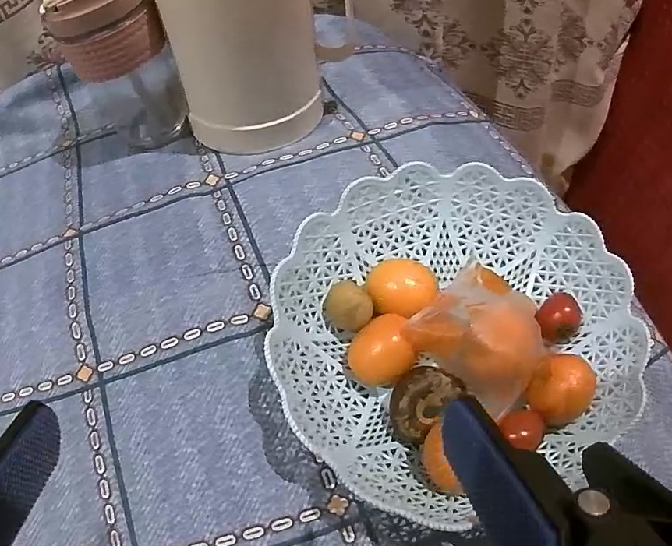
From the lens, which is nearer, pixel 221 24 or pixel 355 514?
pixel 355 514

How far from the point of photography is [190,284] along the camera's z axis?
315 millimetres

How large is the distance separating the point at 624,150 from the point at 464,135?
0.761m

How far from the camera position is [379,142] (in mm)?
392

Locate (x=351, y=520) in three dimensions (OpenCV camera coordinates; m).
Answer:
(0.013, 0.132, 0.233)

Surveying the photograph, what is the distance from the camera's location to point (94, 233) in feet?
1.127

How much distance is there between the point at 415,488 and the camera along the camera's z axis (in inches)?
8.65

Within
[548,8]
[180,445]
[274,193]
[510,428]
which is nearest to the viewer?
[510,428]

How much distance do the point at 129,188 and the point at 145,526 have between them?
0.891 feet

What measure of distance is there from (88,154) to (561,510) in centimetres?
45.7

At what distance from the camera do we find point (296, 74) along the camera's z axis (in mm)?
360

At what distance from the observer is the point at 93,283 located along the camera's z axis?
0.317 meters

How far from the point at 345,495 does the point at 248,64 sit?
29.9cm

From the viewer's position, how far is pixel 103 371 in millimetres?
283

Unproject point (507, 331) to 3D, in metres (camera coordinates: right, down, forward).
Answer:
(0.091, 0.030, 0.240)

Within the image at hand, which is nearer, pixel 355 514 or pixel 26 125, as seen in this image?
pixel 355 514

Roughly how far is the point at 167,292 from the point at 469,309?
0.196 m

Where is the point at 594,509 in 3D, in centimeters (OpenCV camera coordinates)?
(4.9, 4.2, 7.1)

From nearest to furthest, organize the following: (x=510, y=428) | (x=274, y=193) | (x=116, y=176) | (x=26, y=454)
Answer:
(x=26, y=454)
(x=510, y=428)
(x=274, y=193)
(x=116, y=176)

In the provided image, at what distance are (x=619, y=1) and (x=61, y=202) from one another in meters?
0.931

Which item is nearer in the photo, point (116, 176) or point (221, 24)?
point (221, 24)

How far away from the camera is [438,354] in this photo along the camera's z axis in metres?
0.246

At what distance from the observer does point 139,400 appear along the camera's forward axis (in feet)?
0.891
